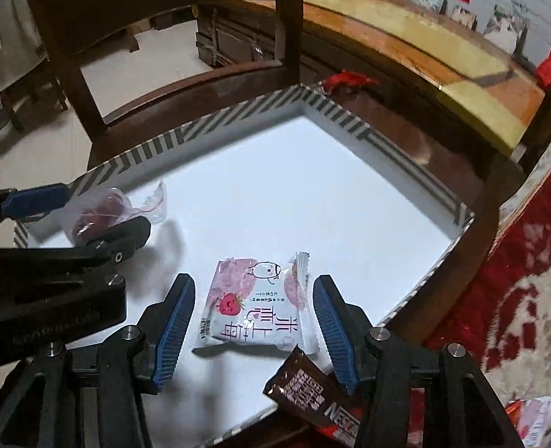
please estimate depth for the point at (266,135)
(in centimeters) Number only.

27.3

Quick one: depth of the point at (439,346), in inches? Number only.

7.0

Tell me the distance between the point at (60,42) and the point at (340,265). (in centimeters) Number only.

35.8

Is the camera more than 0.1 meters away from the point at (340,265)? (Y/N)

Y

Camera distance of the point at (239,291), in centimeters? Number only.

15.6

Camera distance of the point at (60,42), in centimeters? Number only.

17.6

